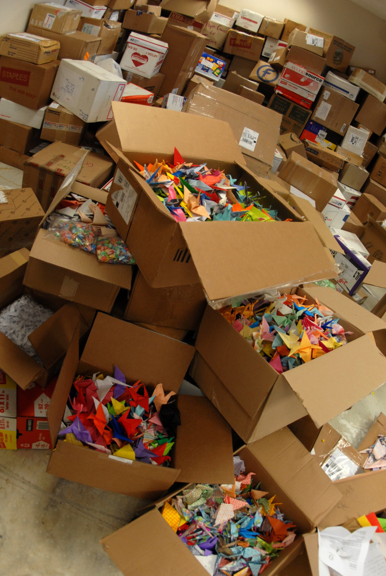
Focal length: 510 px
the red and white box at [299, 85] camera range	3.945 m
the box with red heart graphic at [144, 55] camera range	3.055 m
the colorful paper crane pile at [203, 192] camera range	1.727 m
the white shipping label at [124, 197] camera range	1.655 m
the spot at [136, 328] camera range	1.724 m
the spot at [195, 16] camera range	3.511 m
